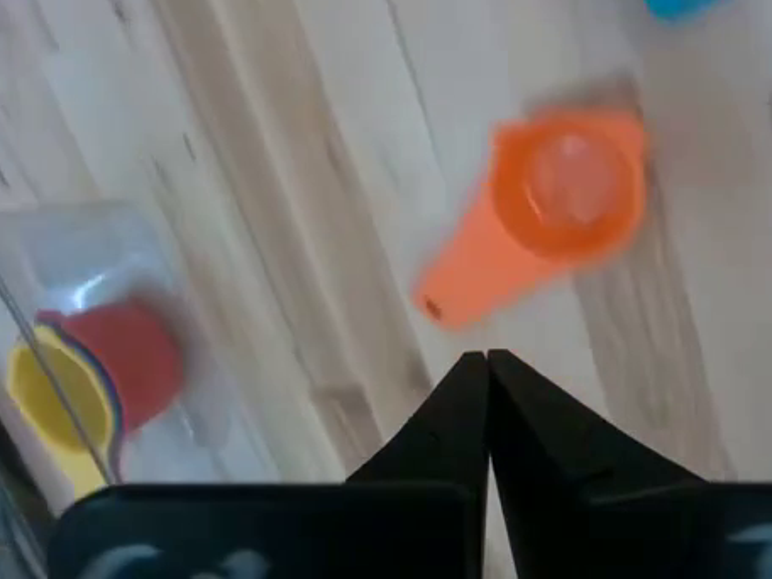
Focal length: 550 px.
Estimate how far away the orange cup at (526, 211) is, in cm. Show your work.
Actual span ≈ 5.9 cm
Endpoints: (492, 140), (557, 274)
Apparent span = √((557 − 492)² + (274 − 140)²) = 149 px
Distance from the camera = focal length × actual span / apparent span = 550 × 5.9 / 149 = 21.8 cm
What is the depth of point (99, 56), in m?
0.30
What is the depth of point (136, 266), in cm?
34.5
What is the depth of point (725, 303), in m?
0.23
